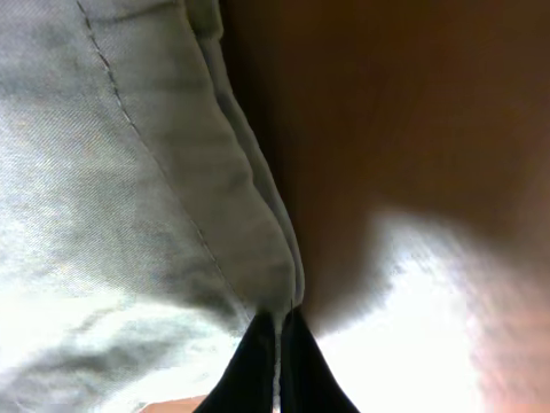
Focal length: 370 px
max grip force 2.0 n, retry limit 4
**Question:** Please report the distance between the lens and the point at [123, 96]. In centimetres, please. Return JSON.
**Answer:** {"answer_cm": 9.0}

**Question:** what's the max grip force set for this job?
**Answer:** the max grip force is 2.0 n.

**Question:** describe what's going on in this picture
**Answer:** a close-up shows a piece of grey-green fabric with a stitched hem lying on a brown, glossy surface. the dark tips of a gripper are at the bottom, right at the corner of the fabric. bright light reflects off the surface at the lower right.

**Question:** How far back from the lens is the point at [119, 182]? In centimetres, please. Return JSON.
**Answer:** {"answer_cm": 9.8}

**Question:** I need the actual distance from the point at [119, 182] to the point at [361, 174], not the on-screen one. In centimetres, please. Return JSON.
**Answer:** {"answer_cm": 6.2}

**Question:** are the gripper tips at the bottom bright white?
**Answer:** no, the gripper tips are black.

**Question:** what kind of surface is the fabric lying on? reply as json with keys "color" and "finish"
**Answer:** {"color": "brown", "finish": "shiny"}

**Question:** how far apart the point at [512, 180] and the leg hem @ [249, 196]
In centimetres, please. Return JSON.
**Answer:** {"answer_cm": 5.8}

